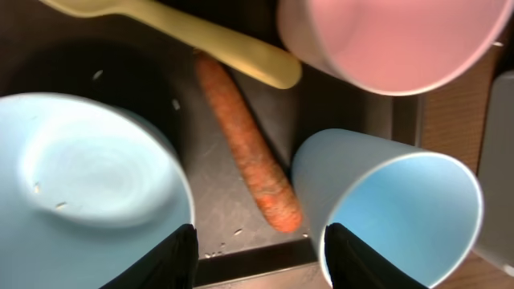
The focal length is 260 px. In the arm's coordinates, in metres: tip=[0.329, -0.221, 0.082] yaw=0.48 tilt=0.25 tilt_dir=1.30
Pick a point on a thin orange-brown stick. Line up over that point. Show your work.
Thin orange-brown stick: pixel (265, 177)
Going straight down, the gripper lands at: (238, 169)
Offset right in the image ≈ 0.016 m
Offset up in the image ≈ -0.005 m
Image right, in the arm's axes = (cos(yaw), sin(yaw)) = (cos(0.48), sin(0.48)) = (0.887, 0.462)
Image up, in the arm's axes = (-sin(yaw), cos(yaw)) = (-0.462, 0.887)
Move = offset right × image right + offset up × image up = 0.016 × (0.887, 0.462) + (-0.005) × (-0.462, 0.887) = (0.017, 0.003) m
Target = tip + move = (0.329, -0.221) + (0.017, 0.003) = (0.346, -0.218) m
Distance to move = √(0.017² + 0.003²) = 0.017 m
Lined up before moving (within 0.02 m)? 0.017 < 0.02, so yes
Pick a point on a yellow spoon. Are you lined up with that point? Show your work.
Yellow spoon: pixel (259, 59)
Going straight down, the gripper lands at: (238, 169)
Offset right in the image ≈ 0.014 m
Offset up in the image ≈ 0.065 m
Image right, in the arm's axes = (cos(yaw), sin(yaw)) = (cos(0.48), sin(0.48)) = (0.887, 0.462)
Image up, in the arm's axes = (-sin(yaw), cos(yaw)) = (-0.462, 0.887)
Move = offset right × image right + offset up × image up = 0.014 × (0.887, 0.462) + 0.065 × (-0.462, 0.887) = (-0.018, 0.064) m
Target = tip + move = (0.329, -0.221) + (-0.018, 0.064) = (0.311, -0.157) m
Distance to move = √((-0.018)² + 0.064²) = 0.066 m
Lined up (within 0.02 m)? 0.066 ≥ 0.02, so no
